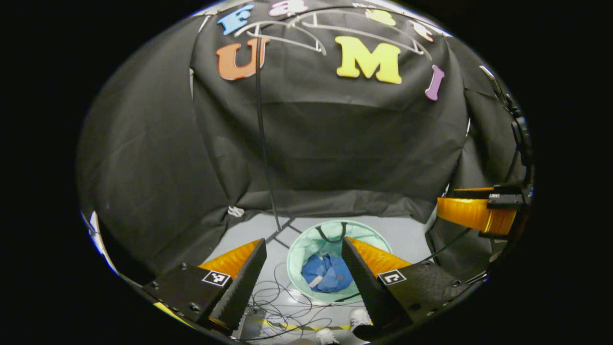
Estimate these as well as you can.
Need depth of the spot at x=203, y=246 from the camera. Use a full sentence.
The photo places the spot at x=203, y=246 at a depth of 28 in.

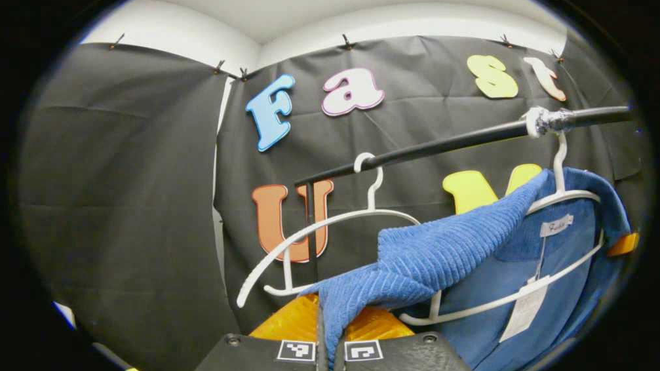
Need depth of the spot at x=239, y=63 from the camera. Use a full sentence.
The photo places the spot at x=239, y=63 at a depth of 52 in.

